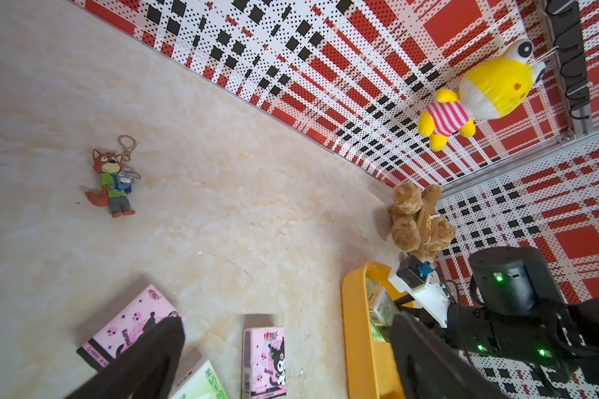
### Where do I need to move, side to side and up and down, to be pointing at the pink pack at column 263, row 342? Roughly is fine. Say it as you would aloud.
One inch to the left, then eight inches down.

### Estimate the left/right move needed to align the gripper with the fox keychain charm. Roughly is fine. Say it as you would aloud.
Eight inches to the left.

### Distance from the jaw tips to the pink pack at column 263, row 342 along the approach axis? Roughly is fine. Say it as you would aloud.
Five inches.

